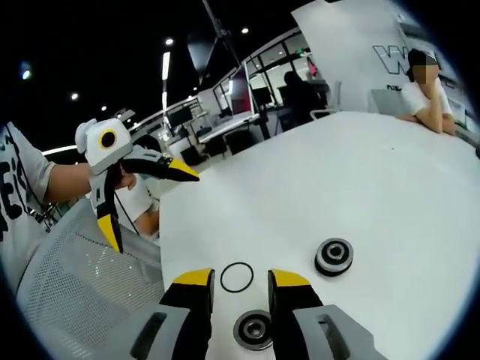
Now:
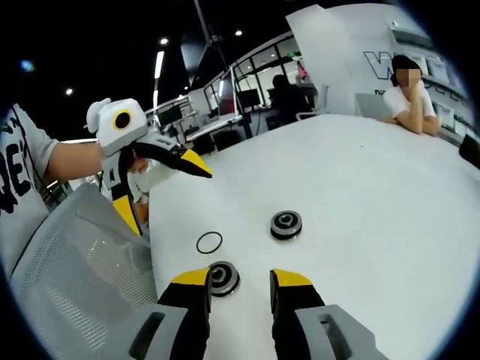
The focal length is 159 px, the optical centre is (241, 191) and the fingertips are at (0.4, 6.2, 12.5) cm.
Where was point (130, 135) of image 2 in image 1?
[116, 153]
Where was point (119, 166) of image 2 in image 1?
[105, 184]
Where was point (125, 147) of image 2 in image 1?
[112, 165]
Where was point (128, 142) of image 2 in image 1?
[115, 160]
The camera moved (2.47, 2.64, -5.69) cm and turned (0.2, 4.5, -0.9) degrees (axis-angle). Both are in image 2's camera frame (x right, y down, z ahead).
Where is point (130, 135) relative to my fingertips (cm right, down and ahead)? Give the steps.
Same point in image 1: (116, 153)
Lens distortion: too large to triangulate
Estimated depth ≈ 17.2 cm
Right of the camera ≈ -15.5 cm
Down from the camera ≈ -7.8 cm
Offset = (right, down, depth) - fingertips = (-15.5, -7.8, 17.2) - (0.4, 6.2, 12.5) = (-15.9, -14.0, 4.7) cm
Would the fingertips close on that exact spot? no
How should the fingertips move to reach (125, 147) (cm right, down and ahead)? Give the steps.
Same point in image 1: (112, 165)
Lens distortion: too large to triangulate
Estimated depth ≈ 18.0 cm
Right of the camera ≈ -16.8 cm
Down from the camera ≈ -6.4 cm
Offset = (right, down, depth) - fingertips = (-16.8, -6.4, 18.0) - (0.4, 6.2, 12.5) = (-17.2, -12.6, 5.5) cm
Would the fingertips close on that exact spot? no
